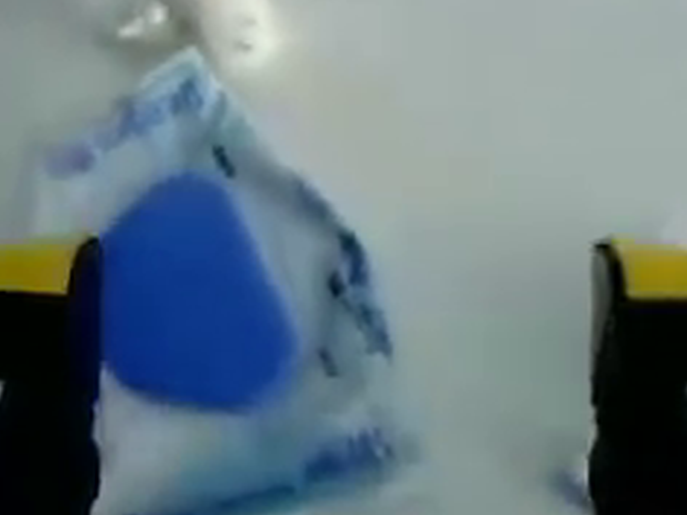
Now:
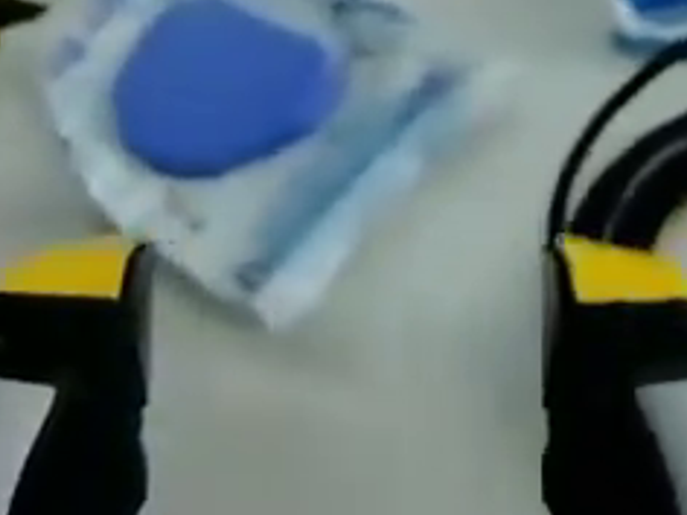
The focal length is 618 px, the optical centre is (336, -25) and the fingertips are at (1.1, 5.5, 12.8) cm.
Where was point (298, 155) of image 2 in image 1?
[226, 431]
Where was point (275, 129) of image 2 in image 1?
[218, 387]
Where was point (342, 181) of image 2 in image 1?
[238, 501]
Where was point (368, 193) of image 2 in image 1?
out of view
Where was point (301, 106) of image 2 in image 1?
[250, 381]
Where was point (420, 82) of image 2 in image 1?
[358, 435]
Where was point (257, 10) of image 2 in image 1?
[258, 234]
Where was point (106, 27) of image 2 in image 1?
[118, 150]
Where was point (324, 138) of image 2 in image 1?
[255, 430]
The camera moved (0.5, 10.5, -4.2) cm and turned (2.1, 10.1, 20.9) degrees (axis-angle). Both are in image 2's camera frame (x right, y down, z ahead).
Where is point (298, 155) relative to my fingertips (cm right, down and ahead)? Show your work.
In image 1: (226, 431)
Lens distortion: too large to triangulate
Depth by eye ≈ 19.0 cm
Right of the camera ≈ -1.2 cm
Down from the camera ≈ 5.7 cm
From the fingertips = (right, down, depth) - fingertips = (-1.2, 5.7, 19.0) - (1.1, 5.5, 12.8) = (-2.3, 0.2, 6.2) cm
Between the fingers? no
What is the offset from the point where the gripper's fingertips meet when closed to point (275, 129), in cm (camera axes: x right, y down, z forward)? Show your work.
In image 1: (218, 387)
Lens distortion: too large to triangulate
Depth by eye ≈ 19.6 cm
Right of the camera = (x - centre x) * depth / focal length = (275 - 336) * 19.6 / 618 = -1.9 cm
Down from the camera = (y - centre y) * depth / focal length = (129 - (-25)) * 19.6 / 618 = 4.9 cm
From the fingertips = (right, down, depth) - fingertips = (-1.9, 4.9, 19.6) - (1.1, 5.5, 12.8) = (-3.0, -0.6, 6.8) cm
Between the fingers? no
